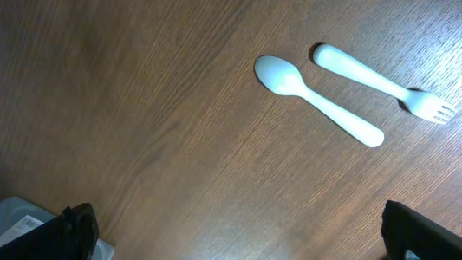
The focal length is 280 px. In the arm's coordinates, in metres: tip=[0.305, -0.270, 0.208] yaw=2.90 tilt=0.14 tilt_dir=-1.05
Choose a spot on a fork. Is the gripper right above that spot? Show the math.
Fork: pixel (424, 104)
Spot straight below the gripper: (253, 83)
Error right in the picture ~ 0.170 m
Error up in the picture ~ -0.014 m
Picture right, in the arm's axes = (cos(yaw), sin(yaw)) = (cos(2.90), sin(2.90)) = (-0.971, 0.239)
Picture up, in the arm's axes = (-sin(yaw), cos(yaw)) = (-0.239, -0.971)
Move = error right * picture right + error up * picture up = 0.170 * (-0.971, 0.239) + (-0.014) * (-0.239, -0.971) = (-0.162, 0.054) m
New position = tip + move = (0.305, -0.270) + (-0.162, 0.054) = (0.143, -0.216) m
Length of the move = sqrt((-0.162)**2 + 0.054**2) = 0.171 m
Lined up (within 0.02 m)? 0.171 >= 0.02, so no
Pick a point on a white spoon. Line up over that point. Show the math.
White spoon: pixel (278, 74)
Spot straight below the gripper: (253, 83)
Error right in the picture ~ 0.025 m
Error up in the picture ~ 0.012 m
Picture right, in the arm's axes = (cos(yaw), sin(yaw)) = (cos(2.90), sin(2.90)) = (-0.971, 0.239)
Picture up, in the arm's axes = (-sin(yaw), cos(yaw)) = (-0.239, -0.971)
Move = error right * picture right + error up * picture up = 0.025 * (-0.971, 0.239) + 0.012 * (-0.239, -0.971) = (-0.027, -0.006) m
New position = tip + move = (0.305, -0.270) + (-0.027, -0.006) = (0.278, -0.276) m
Length of the move = sqrt((-0.027)**2 + (-0.006)**2) = 0.028 m
Lined up before moving (within 0.02 m)? 0.028 >= 0.02, so no
